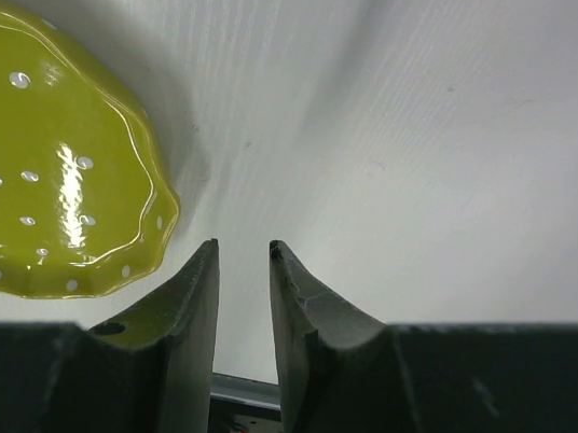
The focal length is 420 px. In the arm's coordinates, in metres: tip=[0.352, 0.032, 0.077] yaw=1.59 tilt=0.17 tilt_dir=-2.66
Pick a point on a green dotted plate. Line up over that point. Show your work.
Green dotted plate: at (39, 196)
Spot straight below the gripper: (255, 142)
Error right in the image ≈ -0.113 m
Error up in the image ≈ -0.036 m
Image right, in the arm's axes = (cos(yaw), sin(yaw)) = (cos(1.59), sin(1.59)) = (-0.019, 1.000)
Image up, in the arm's axes = (-sin(yaw), cos(yaw)) = (-1.000, -0.019)
Move = error right × image right + error up × image up = -0.113 × (-0.019, 1.000) + (-0.036) × (-1.000, -0.019) = (0.038, -0.112) m
New position = tip + move = (0.352, 0.032) + (0.038, -0.112) = (0.390, -0.080) m
Distance to move = √(0.038² + (-0.112)²) = 0.118 m
Lined up before moving (within 0.02 m)? 0.118 ≥ 0.02, so no
